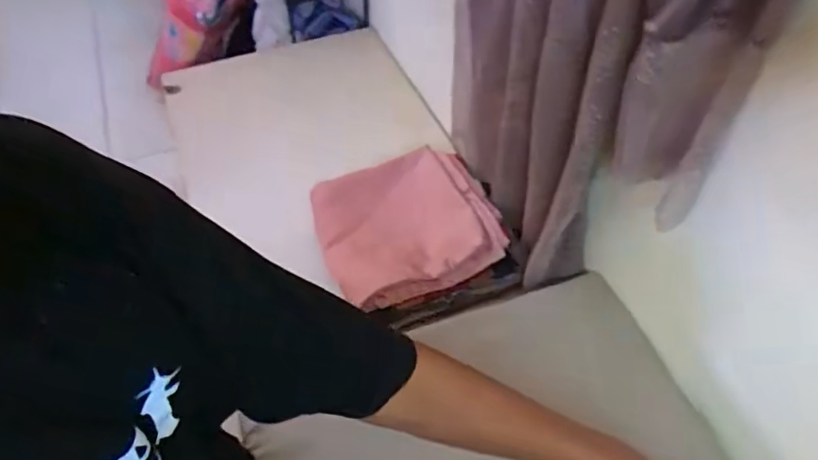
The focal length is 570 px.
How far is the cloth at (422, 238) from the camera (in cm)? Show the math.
Endpoints: (325, 265), (495, 206)
Actual size ≈ 27.8 cm
Apparent size = √((495 − 325)² + (265 − 206)²) = 180 px
Distance = focal length × actual size / apparent size = 570 × 27.8 / 180 = 88.0 cm
